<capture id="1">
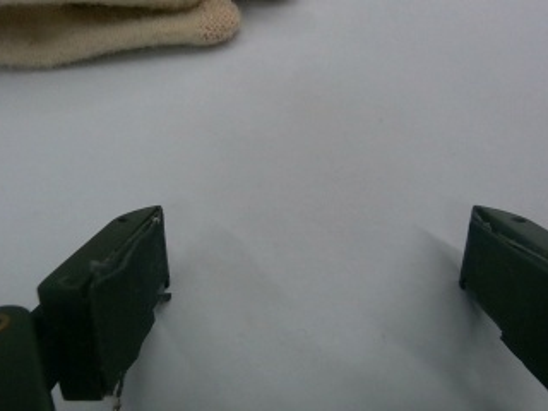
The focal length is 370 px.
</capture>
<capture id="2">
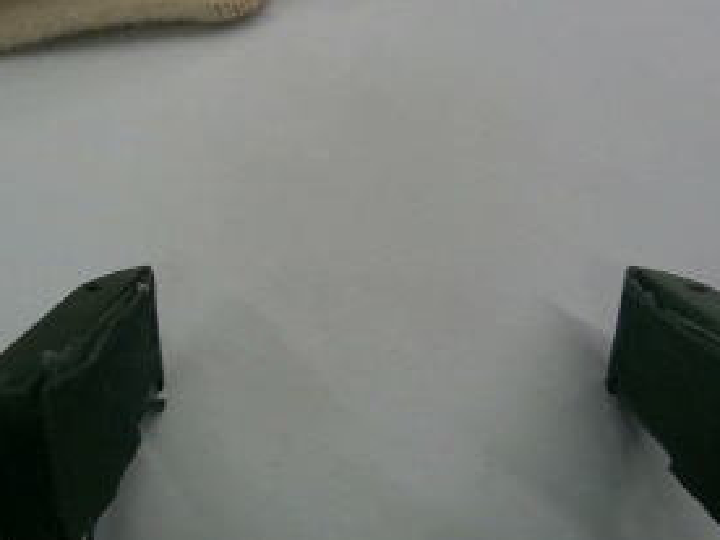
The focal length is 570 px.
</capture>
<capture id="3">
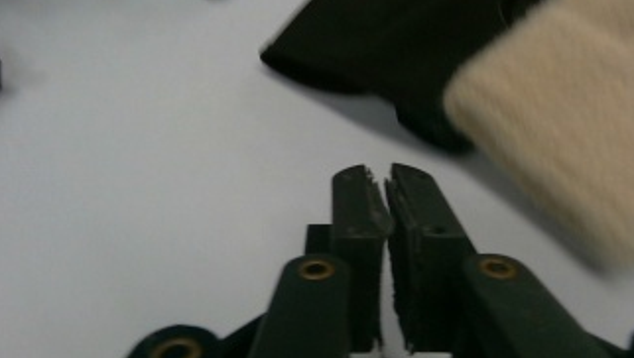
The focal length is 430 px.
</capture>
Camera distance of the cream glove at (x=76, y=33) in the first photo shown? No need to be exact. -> Maybe 15 cm.
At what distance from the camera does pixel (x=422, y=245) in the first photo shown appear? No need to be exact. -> It's roughly 11 cm from the lens.
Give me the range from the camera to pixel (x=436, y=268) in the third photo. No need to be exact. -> Approximately 7 cm.
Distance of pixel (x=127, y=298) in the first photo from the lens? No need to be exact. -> Maybe 7 cm.
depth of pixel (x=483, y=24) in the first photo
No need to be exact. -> About 16 cm.
